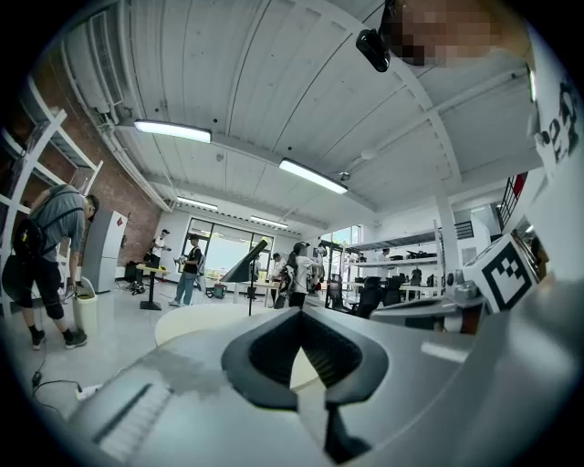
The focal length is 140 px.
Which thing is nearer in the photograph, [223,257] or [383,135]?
[383,135]

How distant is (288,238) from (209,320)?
4601 mm

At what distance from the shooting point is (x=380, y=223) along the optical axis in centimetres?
666.9

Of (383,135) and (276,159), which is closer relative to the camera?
(383,135)

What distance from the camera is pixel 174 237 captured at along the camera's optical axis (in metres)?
3.831

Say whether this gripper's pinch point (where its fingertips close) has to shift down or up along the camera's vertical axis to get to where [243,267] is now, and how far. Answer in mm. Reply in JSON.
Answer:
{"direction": "down", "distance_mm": 99}

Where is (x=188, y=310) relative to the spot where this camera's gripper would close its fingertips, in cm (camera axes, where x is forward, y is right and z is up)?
(61.1, -71.6, -45.3)

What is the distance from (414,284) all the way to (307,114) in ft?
15.239

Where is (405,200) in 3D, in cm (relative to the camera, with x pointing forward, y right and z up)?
(229.5, 224.3, 70.8)

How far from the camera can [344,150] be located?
166.8 centimetres

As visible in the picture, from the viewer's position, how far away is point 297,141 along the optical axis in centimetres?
164.1

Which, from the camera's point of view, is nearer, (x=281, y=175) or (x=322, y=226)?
(x=281, y=175)

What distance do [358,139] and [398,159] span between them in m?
0.723

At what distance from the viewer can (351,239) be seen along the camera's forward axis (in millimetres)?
6360

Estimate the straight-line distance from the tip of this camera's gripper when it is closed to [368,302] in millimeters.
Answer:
1840

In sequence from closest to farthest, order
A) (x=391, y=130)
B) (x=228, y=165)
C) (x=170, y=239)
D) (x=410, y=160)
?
(x=391, y=130) → (x=410, y=160) → (x=228, y=165) → (x=170, y=239)

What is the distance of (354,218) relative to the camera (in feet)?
11.173

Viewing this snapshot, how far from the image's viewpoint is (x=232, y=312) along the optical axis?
0.894m

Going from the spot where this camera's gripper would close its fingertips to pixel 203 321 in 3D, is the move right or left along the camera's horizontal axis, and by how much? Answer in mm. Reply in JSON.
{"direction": "left", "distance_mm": 535}

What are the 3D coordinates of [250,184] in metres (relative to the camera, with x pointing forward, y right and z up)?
(2.757, -0.929, 1.076)

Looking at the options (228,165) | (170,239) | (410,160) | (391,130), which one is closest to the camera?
(391,130)

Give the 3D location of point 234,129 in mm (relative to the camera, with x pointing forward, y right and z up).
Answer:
(1488, -801, 1406)

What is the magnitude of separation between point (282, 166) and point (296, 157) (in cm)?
39.9

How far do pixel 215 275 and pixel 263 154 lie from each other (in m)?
4.169

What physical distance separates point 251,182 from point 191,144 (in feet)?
4.345

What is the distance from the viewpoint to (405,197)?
2293 mm

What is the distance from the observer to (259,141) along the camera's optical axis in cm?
168.4
